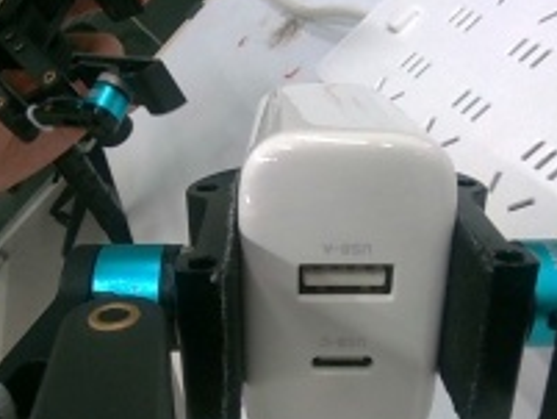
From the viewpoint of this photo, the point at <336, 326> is four inches away.
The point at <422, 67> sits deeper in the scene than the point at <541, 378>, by three inches.
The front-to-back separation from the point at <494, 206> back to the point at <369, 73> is three inches.
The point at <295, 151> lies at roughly three inches from the camera.
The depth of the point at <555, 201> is six inches.
